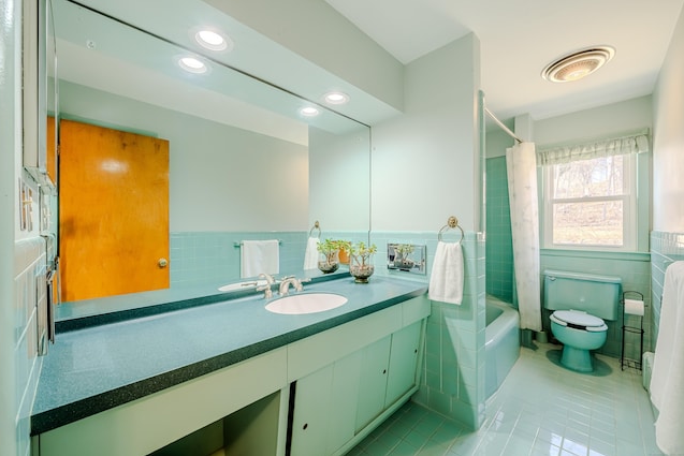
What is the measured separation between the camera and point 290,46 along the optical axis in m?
1.28

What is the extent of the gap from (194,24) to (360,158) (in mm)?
1322

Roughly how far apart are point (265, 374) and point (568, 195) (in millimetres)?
3233

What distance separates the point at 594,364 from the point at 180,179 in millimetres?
3389

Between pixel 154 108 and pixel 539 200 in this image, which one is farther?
pixel 539 200

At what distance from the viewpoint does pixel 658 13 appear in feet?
4.81

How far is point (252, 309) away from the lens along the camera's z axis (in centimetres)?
130

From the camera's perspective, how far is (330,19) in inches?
57.3

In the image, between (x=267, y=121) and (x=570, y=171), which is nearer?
(x=267, y=121)

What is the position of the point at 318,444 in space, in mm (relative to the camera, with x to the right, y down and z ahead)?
(-103, 949, 1227)

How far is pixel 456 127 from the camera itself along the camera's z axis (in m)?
1.69

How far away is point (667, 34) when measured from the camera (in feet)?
5.32

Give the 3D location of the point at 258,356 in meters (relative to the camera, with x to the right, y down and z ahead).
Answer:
(-0.28, 0.43, 0.93)

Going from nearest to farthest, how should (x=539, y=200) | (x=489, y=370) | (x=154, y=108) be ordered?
(x=154, y=108) → (x=489, y=370) → (x=539, y=200)

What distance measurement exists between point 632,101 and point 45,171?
3793mm

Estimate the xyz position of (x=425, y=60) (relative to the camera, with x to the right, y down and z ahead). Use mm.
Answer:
(549, -1097, 1835)

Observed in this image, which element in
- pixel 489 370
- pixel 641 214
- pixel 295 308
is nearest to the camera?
pixel 295 308

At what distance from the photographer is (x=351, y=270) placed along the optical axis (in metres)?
1.91

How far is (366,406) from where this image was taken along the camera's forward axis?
147 cm

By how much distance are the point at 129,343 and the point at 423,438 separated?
157 centimetres

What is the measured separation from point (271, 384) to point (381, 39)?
1901 millimetres

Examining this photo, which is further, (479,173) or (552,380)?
(552,380)

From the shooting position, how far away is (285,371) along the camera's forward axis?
3.31 ft
